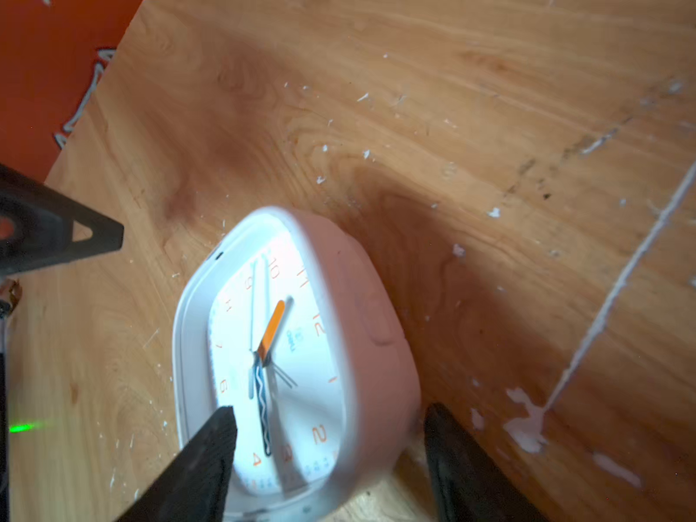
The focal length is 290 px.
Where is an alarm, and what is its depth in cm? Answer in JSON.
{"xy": [284, 339], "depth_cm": 12.3}
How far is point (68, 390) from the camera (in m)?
0.247
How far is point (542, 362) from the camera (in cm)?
9.4
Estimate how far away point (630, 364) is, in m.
0.085
